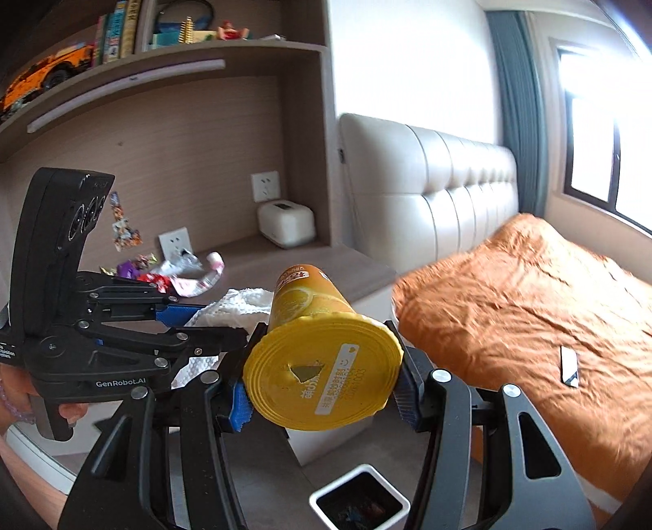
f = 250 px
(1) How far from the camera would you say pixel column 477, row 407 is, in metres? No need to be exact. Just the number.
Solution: 0.06
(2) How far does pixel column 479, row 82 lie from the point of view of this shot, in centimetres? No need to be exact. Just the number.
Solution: 113
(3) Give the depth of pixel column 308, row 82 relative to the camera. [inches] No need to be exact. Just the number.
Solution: 19
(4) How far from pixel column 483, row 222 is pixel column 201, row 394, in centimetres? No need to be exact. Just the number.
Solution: 143
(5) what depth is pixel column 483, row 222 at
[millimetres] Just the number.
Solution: 1145
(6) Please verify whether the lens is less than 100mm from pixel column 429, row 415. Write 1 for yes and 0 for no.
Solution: 1
